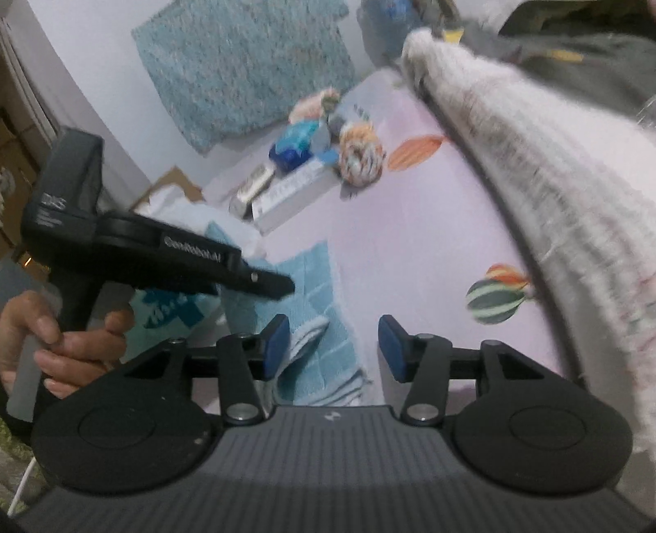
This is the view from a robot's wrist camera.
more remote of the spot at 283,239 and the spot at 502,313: The spot at 283,239
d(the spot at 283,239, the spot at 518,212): 23.9 cm
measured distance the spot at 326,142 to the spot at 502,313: 36.4 cm
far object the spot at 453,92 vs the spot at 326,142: The spot at 326,142
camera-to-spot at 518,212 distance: 15.8 cm
